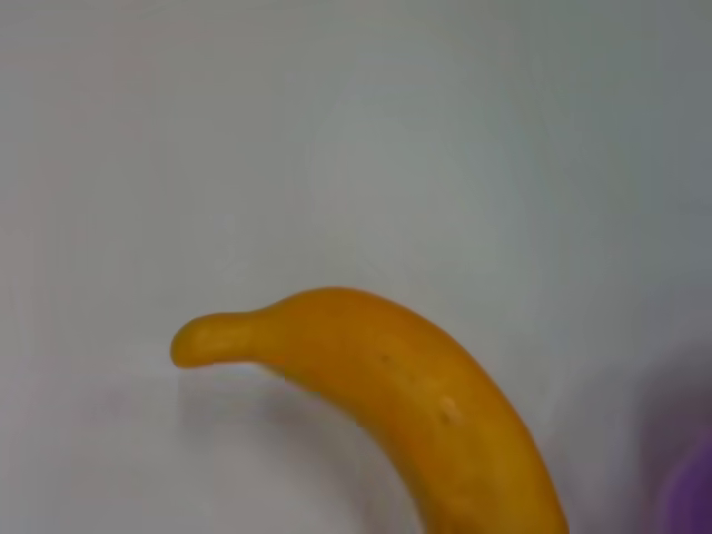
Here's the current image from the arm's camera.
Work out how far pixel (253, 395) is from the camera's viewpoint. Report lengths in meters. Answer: ~0.272 meters.
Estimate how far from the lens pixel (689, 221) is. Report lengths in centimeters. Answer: ~35.2 centimeters.
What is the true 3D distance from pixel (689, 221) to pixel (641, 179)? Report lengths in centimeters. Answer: ~3.2 centimeters.
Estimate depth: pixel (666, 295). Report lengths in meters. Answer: ~0.327 meters.
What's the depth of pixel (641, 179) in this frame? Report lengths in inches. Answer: ~14.2 inches.
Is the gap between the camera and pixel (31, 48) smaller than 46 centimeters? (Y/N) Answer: Y.
